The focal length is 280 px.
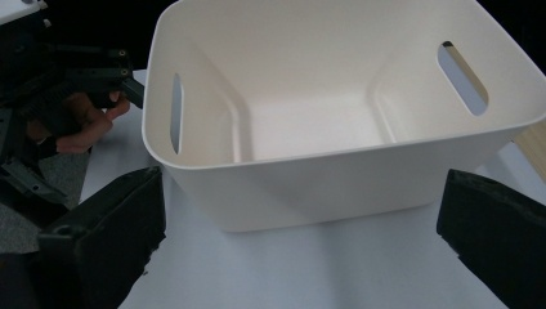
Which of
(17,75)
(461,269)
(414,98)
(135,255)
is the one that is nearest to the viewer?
(135,255)

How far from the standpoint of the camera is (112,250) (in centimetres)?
6.3

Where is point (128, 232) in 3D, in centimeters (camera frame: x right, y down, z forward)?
(-3.5, 1.9, 6.8)

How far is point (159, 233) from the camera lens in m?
0.083

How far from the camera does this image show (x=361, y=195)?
0.225 meters

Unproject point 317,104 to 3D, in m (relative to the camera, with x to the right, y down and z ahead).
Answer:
(0.059, -0.065, 0.369)

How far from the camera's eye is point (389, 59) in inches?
13.14

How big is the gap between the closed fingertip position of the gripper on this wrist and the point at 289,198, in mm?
102

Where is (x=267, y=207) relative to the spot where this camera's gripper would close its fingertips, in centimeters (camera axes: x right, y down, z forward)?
(-1.3, 3.6, 10.9)

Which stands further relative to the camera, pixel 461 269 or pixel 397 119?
pixel 397 119

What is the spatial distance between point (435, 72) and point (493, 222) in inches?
10.36

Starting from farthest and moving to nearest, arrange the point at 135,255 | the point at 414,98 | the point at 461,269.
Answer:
the point at 414,98 → the point at 461,269 → the point at 135,255

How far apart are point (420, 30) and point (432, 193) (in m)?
0.173

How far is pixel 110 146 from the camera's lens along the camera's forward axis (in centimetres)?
34.4

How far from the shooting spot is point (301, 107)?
36.6 centimetres

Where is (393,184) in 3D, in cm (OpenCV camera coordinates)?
(9.4, 2.4, 21.7)

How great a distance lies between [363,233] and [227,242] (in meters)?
0.138

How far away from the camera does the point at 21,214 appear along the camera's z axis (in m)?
0.426

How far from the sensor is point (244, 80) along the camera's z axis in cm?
33.4

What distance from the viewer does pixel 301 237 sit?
28.1 centimetres

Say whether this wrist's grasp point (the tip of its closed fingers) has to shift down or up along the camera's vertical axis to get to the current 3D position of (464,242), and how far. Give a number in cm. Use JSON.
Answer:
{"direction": "down", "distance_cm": 1.9}

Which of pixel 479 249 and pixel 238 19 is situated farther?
pixel 238 19

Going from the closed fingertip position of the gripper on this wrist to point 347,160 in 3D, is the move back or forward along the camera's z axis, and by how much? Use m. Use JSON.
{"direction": "forward", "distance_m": 0.056}

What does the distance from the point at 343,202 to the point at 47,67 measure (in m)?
0.264

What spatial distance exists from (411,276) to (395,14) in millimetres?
262

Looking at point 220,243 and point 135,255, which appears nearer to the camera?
point 135,255

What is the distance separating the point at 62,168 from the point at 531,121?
1265 millimetres
